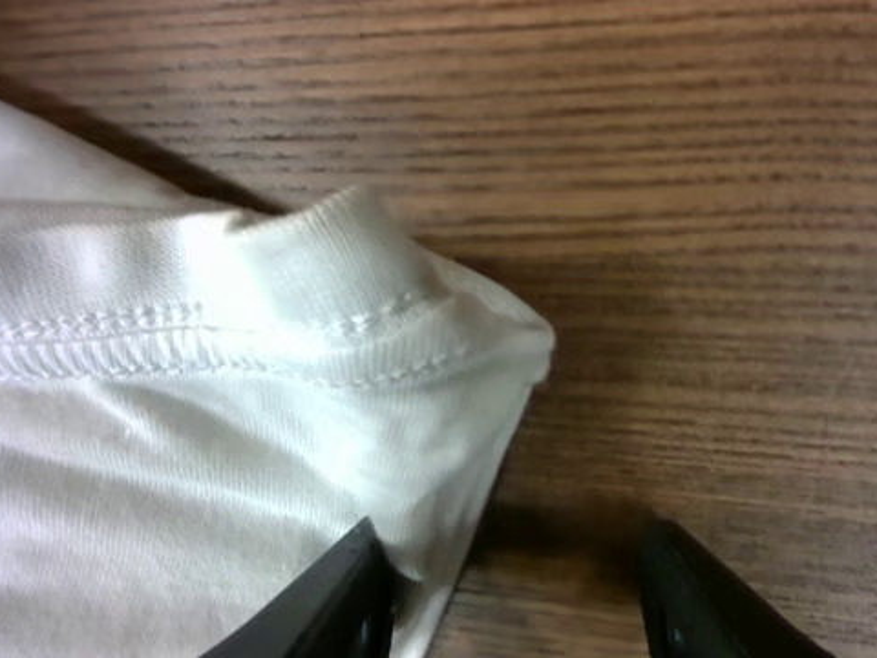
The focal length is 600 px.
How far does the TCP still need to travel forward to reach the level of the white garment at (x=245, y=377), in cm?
1.1

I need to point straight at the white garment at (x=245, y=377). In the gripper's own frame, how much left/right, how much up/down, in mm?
left: 46; up: 24

